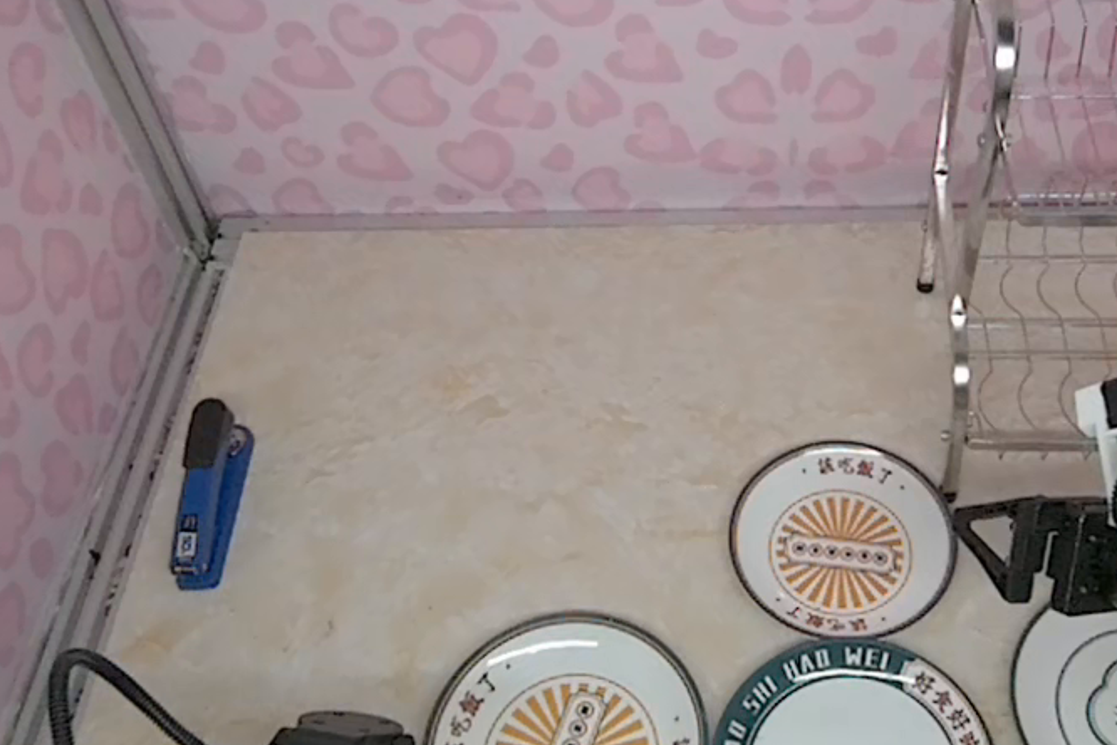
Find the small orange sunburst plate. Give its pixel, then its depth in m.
(849, 539), 0.998 m
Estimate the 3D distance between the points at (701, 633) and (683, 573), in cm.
5.5
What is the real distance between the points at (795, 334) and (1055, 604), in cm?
44.3
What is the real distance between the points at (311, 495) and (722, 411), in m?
0.350
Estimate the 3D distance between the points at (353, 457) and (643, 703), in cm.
33.8
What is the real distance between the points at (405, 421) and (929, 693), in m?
0.498
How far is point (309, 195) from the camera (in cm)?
124.9
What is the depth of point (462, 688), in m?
0.906
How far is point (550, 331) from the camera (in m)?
1.151
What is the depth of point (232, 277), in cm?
120.4
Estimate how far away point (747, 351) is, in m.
1.136
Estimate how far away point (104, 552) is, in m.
1.045
